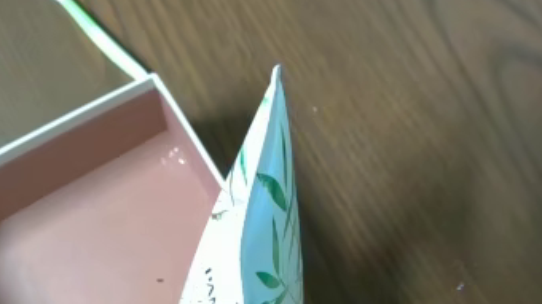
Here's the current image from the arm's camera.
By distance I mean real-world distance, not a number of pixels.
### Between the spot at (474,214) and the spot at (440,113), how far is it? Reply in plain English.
The real-world distance between the spot at (440,113) and the spot at (474,214) is approximately 7.1 cm.

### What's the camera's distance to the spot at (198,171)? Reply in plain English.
The scene depth at the spot at (198,171) is 32.9 cm.

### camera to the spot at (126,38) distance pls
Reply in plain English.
The range from the camera to the spot at (126,38) is 35.1 cm.

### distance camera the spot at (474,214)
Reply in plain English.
From the lens, the spot at (474,214) is about 34.8 cm away.

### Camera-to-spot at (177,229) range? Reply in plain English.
The camera sees the spot at (177,229) at a depth of 32.2 cm.

